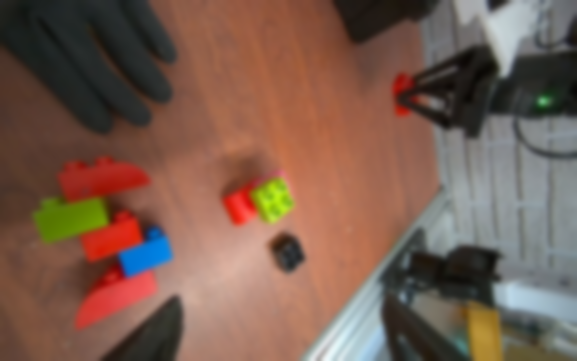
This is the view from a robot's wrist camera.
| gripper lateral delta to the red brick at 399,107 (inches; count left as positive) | -7.6 |
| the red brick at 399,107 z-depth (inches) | 13.4 |
